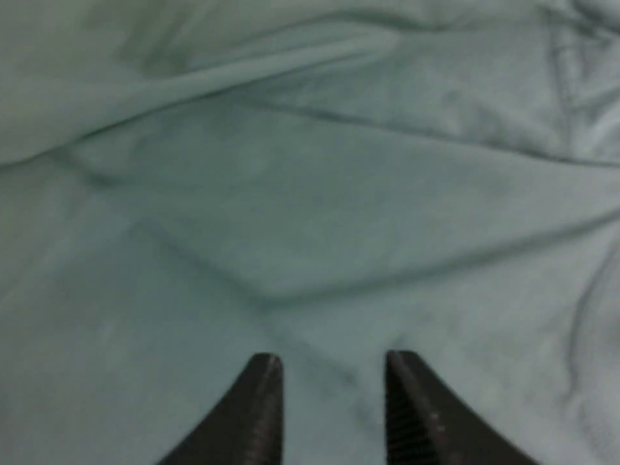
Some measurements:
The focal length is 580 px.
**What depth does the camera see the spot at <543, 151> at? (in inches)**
That's 11 inches.

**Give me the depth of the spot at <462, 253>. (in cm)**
Roughly 27 centimeters from the viewpoint.

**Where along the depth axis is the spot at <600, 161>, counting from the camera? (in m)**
The depth is 0.29 meters.

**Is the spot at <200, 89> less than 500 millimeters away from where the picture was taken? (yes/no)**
yes

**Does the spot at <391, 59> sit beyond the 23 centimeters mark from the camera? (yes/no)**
yes

